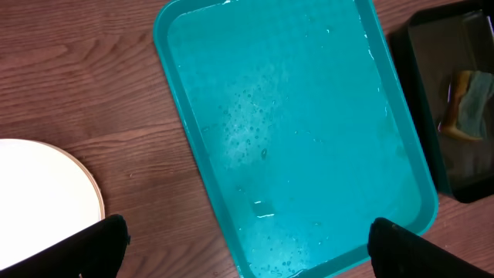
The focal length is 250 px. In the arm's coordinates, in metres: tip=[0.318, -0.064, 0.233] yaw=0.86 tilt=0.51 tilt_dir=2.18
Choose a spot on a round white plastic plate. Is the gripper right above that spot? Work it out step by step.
Round white plastic plate: at (38, 194)
Going straight down, the gripper lands at: (221, 171)
Gap right in the picture: about -0.216 m
Gap up in the picture: about -0.026 m
Picture right, in the arm's axes = (cos(yaw), sin(yaw)) = (cos(0.86), sin(0.86)) = (0.652, 0.758)
Picture up, in the arm's axes = (-sin(yaw), cos(yaw)) = (-0.758, 0.652)
Move = gap right * picture right + gap up * picture up = -0.216 * (0.652, 0.758) + (-0.026) * (-0.758, 0.652) = (-0.121, -0.181) m
Target = tip + move = (0.318, -0.064) + (-0.121, -0.181) = (0.197, -0.245) m
Distance to move = sqrt((-0.121)^2 + (-0.181)^2) = 0.218 m
Lined up (within 0.02 m)? 0.218 >= 0.02, so no
